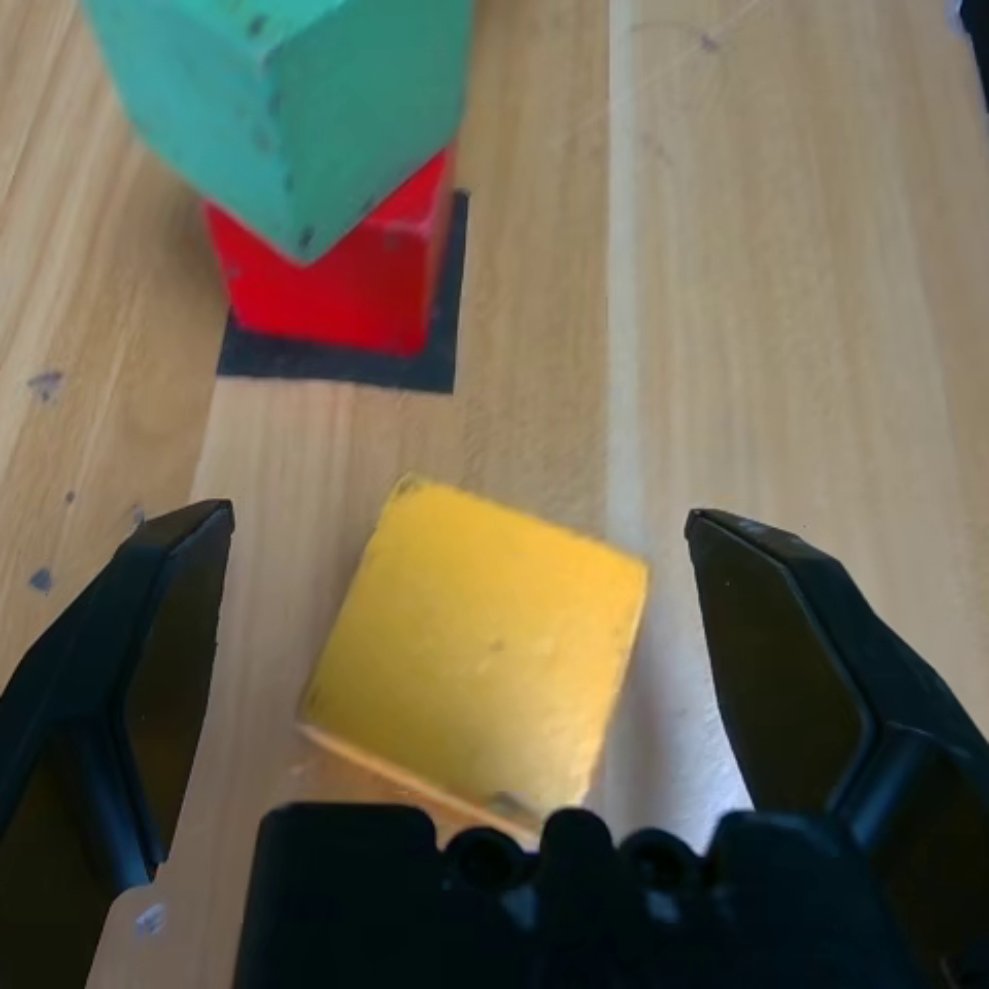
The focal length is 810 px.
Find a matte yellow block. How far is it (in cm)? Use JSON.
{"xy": [474, 660], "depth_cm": 10.9}
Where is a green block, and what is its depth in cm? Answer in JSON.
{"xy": [295, 108], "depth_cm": 10.5}
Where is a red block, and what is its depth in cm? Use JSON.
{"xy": [363, 297], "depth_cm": 15.6}
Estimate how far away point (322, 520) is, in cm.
15.9
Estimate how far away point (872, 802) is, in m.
0.08
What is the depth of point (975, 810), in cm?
6.9
